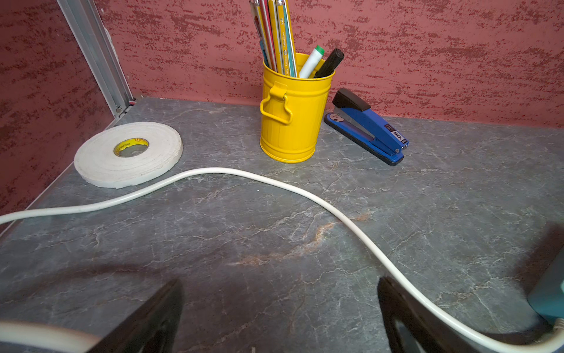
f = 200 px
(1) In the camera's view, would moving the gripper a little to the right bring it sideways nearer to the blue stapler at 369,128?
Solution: yes
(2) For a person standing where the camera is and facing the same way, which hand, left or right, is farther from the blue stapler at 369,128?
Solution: left
